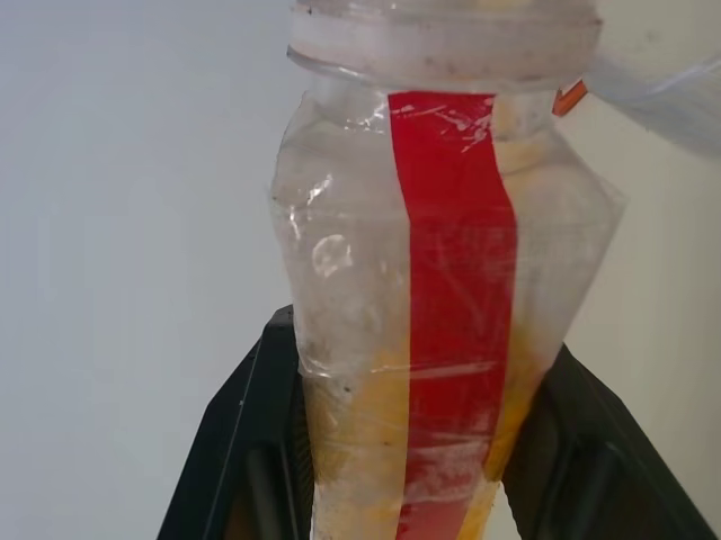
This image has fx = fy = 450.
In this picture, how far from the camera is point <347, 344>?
~6.1 centimetres
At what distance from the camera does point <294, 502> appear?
~6.2 centimetres
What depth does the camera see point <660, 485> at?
~6.0 centimetres
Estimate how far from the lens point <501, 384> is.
~6.1 centimetres
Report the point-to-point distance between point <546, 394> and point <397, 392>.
~2.1 centimetres
